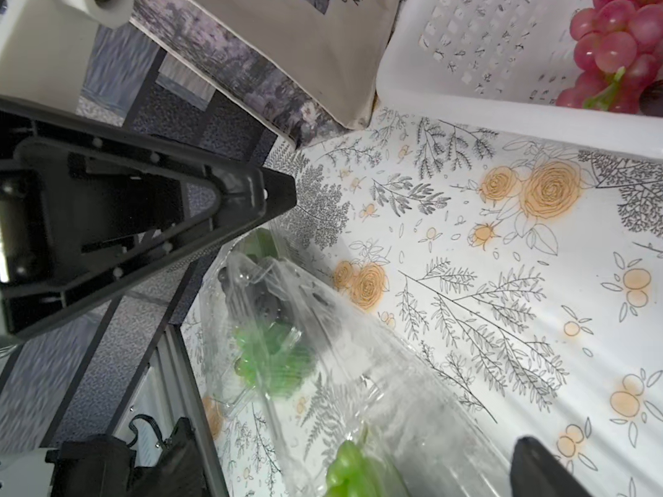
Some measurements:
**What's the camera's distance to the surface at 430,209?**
35.1cm.

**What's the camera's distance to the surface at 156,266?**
16.9cm.

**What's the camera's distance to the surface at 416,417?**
29.6cm.

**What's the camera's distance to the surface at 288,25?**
43.7cm.

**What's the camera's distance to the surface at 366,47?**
48.5cm.

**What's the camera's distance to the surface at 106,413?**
73.5cm.

